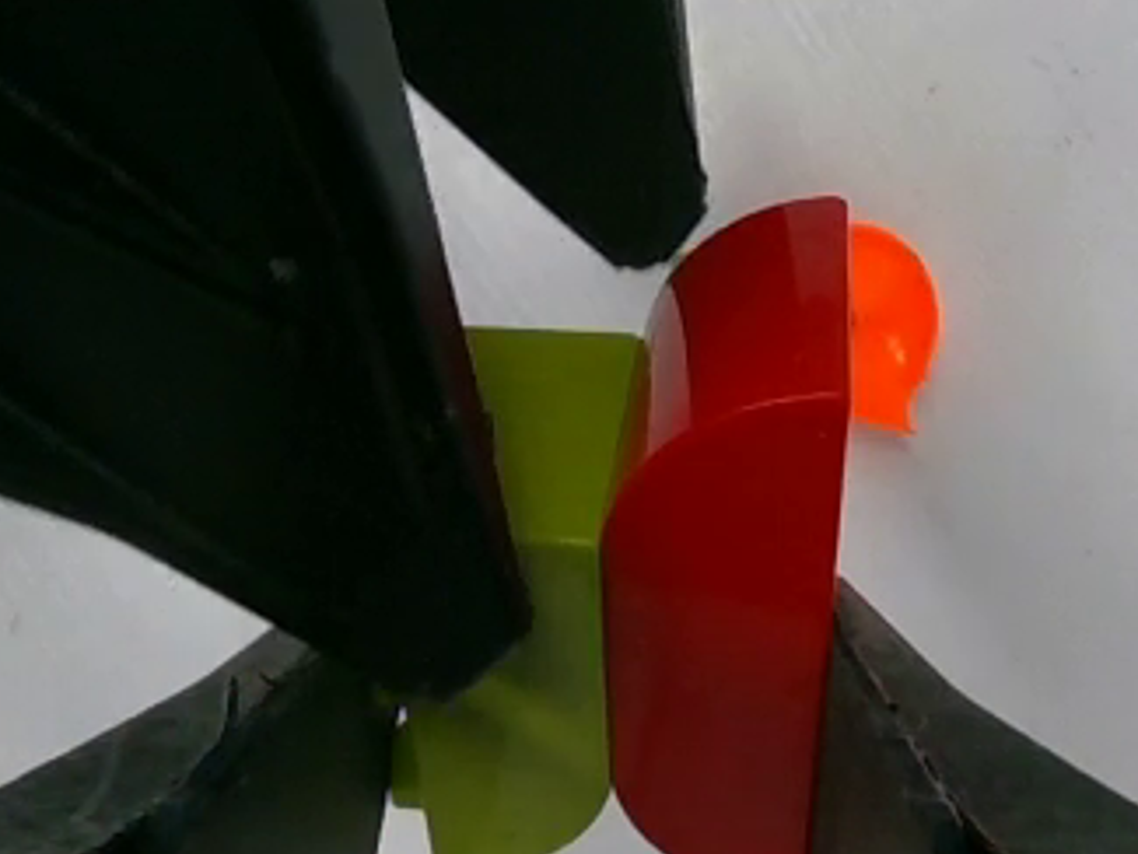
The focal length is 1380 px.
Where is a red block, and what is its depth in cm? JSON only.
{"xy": [723, 533], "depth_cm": 11.3}
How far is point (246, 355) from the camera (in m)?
0.087
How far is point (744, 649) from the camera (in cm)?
12.1
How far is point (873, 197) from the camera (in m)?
0.362
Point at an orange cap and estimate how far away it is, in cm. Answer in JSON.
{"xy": [891, 288], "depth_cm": 34.3}
